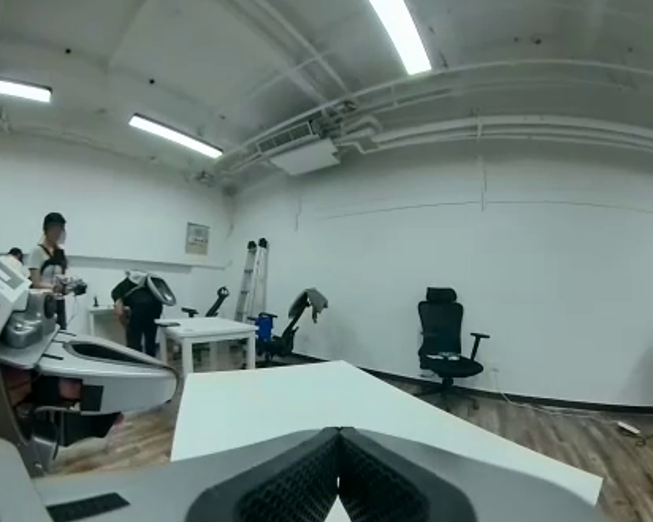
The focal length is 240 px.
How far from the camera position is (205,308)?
4041 mm

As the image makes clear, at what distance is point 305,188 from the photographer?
3.755m

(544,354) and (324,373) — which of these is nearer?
(324,373)

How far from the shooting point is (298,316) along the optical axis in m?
2.759

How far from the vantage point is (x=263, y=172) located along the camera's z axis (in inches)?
171.38

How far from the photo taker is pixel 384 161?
3.097 meters

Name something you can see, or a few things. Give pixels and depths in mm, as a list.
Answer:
- black office chair (442, 326): 2224 mm

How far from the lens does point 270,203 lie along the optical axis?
4101 mm

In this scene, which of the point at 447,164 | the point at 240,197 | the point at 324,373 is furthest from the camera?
the point at 240,197

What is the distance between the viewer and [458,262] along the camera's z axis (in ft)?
7.910

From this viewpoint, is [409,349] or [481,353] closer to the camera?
[481,353]

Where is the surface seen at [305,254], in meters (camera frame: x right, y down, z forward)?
(-0.316, -0.097, 3.548)

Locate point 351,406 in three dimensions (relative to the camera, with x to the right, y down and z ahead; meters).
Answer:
(0.061, 0.373, 0.538)

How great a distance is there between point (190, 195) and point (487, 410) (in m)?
5.173

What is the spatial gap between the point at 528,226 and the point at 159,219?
495.7 cm

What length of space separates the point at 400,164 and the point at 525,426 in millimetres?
3191

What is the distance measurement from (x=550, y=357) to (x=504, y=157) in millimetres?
2228

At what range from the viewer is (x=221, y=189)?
4385mm
